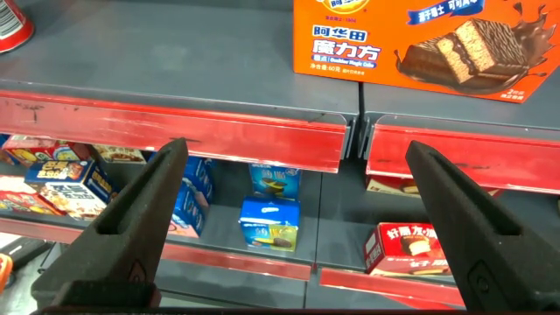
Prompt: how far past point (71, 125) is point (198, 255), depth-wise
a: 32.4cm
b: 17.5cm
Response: a: 32.4cm

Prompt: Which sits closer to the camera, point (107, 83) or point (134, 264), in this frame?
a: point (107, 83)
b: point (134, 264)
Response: b: point (134, 264)

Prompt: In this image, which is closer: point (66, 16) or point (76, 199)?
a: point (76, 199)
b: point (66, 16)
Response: b: point (66, 16)

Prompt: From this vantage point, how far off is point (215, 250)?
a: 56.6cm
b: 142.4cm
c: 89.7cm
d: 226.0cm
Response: a: 56.6cm

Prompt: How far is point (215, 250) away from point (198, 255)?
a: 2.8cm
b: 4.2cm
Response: b: 4.2cm

